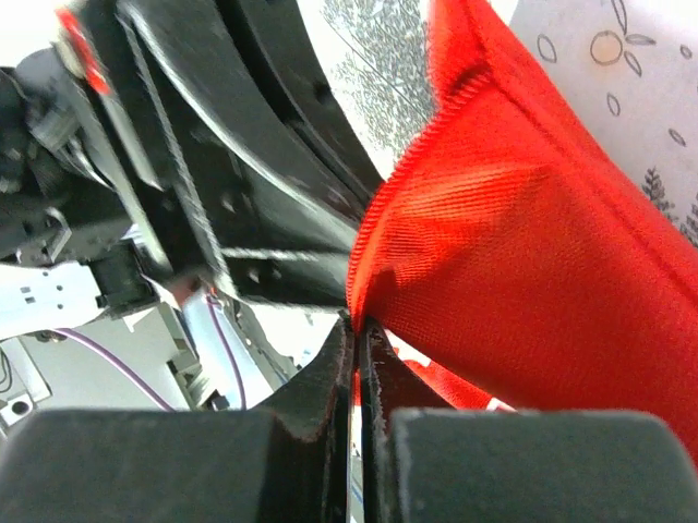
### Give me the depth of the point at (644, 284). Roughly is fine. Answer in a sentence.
The distance between the lens and the point at (644, 284) is 4 inches.

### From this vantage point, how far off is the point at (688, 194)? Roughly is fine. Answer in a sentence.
The point at (688, 194) has a depth from the camera of 5 inches.

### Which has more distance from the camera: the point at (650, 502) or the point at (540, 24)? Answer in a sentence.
Depth comparison of the point at (540, 24) and the point at (650, 502): the farther is the point at (540, 24).

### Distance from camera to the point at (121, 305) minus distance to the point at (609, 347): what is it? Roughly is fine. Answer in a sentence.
Along the viewing axis, the point at (121, 305) lies beyond the point at (609, 347) by 16 inches.

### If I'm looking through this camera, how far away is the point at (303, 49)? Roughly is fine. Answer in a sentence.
Measured from the camera, the point at (303, 49) is 6 inches away.

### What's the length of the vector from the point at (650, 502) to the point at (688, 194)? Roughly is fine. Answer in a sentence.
distance from the point at (650, 502) to the point at (688, 194) is roughly 5 inches

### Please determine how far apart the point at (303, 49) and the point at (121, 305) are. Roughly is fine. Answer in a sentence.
The distance of the point at (303, 49) from the point at (121, 305) is about 18 inches.

